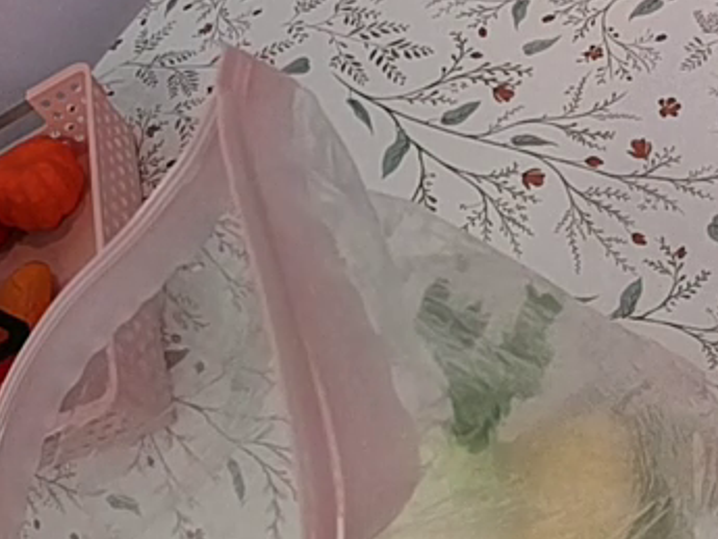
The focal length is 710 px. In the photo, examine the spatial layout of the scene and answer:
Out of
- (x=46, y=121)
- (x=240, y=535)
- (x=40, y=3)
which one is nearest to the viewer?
(x=240, y=535)

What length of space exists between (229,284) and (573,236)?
0.754ft

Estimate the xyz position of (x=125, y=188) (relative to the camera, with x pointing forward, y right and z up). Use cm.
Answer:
(50.0, -17.1, 5.9)

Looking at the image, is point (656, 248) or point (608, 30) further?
point (608, 30)

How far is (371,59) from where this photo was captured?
534mm

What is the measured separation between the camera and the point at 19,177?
0.509m

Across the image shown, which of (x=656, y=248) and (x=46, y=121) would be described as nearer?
(x=656, y=248)

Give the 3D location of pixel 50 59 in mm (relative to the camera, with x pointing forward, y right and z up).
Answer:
(657, -314, 215)

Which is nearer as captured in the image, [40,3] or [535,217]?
[535,217]

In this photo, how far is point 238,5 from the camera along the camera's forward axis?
61.2cm

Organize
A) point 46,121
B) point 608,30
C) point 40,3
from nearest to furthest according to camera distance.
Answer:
point 608,30, point 46,121, point 40,3

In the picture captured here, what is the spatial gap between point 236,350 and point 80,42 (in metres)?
0.421

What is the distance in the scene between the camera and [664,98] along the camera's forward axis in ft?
1.452

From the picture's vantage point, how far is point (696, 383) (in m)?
0.363

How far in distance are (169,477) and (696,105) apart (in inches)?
16.68

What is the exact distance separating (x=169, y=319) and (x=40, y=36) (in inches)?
14.14

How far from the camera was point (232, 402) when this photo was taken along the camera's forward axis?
44.3 centimetres

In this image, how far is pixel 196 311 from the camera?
1.579 ft

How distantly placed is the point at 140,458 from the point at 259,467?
0.087 metres

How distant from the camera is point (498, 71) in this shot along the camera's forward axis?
49.2 cm

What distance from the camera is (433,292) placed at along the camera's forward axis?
1.386ft

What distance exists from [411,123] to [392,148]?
2.4cm

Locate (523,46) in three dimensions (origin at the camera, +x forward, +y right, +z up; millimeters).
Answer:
(495, 123, 161)
